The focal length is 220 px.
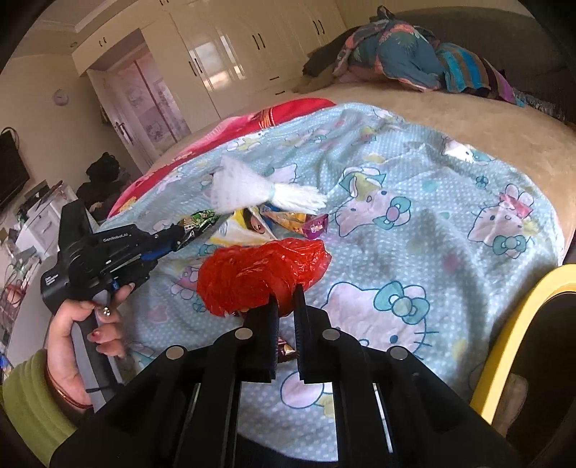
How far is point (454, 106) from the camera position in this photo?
47.4 cm

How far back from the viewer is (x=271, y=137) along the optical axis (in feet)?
1.680

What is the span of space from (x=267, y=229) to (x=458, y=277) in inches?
7.59

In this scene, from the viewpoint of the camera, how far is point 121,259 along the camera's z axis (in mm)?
175

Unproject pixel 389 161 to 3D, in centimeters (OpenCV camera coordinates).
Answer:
(14.6, -10.6, 27.8)

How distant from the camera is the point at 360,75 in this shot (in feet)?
3.533

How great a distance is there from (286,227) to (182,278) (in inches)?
5.77

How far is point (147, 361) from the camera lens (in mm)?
164

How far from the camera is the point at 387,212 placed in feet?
0.730

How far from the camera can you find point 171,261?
29.2cm

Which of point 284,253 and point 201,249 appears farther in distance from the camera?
point 201,249

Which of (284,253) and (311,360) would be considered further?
(284,253)

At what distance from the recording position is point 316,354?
69mm

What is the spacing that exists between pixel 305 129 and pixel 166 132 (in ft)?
11.050

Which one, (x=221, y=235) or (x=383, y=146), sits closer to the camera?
(x=221, y=235)

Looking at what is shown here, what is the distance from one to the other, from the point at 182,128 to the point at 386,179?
3.539 meters

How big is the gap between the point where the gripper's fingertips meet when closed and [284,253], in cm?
2.6

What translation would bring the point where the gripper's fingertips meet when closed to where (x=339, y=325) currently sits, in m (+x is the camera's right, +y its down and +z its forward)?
(0.040, 0.033, 0.028)

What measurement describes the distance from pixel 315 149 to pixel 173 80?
2614 mm

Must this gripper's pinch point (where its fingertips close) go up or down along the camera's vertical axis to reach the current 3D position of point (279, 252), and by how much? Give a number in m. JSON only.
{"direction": "up", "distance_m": 0.027}

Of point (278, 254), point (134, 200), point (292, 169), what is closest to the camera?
point (278, 254)

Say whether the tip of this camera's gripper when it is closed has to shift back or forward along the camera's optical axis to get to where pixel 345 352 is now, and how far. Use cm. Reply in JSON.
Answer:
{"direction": "back", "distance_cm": 6.4}

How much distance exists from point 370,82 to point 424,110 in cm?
76.2

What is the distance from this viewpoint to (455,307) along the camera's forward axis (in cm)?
12.5

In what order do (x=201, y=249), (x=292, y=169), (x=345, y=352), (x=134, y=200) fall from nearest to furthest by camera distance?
(x=345, y=352)
(x=201, y=249)
(x=292, y=169)
(x=134, y=200)

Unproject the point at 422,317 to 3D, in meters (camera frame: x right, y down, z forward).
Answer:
(0.102, 0.061, 0.134)

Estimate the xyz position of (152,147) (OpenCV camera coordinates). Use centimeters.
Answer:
(-211.7, -140.9, 282.2)
